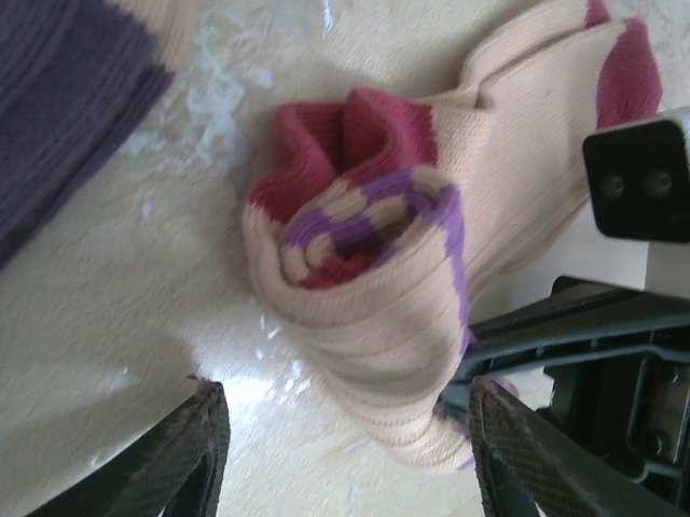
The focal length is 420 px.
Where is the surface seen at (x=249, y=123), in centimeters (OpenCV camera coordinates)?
(-2.1, -3.1, 9.7)

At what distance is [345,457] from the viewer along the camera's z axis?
138 mm

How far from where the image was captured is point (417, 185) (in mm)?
90

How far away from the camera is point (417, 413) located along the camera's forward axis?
107mm

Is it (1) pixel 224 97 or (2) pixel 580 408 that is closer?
(1) pixel 224 97

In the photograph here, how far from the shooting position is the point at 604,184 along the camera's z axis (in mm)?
153

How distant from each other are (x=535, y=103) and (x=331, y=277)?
4.11 inches

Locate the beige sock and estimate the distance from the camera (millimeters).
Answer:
(371, 307), 85 millimeters

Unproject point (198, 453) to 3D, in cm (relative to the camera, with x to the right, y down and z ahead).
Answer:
(-2.7, 3.8, 8.0)

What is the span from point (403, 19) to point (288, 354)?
0.332 feet

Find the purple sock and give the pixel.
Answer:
(65, 97)

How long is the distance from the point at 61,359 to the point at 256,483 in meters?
0.064

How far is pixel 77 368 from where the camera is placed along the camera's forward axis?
0.276 feet

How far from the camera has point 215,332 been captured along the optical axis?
0.102m

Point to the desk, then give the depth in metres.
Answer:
(97,323), 0.085 metres

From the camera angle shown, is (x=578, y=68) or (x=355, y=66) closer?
(x=355, y=66)

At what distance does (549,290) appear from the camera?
0.209 metres

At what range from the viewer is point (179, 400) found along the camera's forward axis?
0.099 meters

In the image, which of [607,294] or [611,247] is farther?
[611,247]

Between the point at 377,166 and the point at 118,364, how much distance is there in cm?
7.1
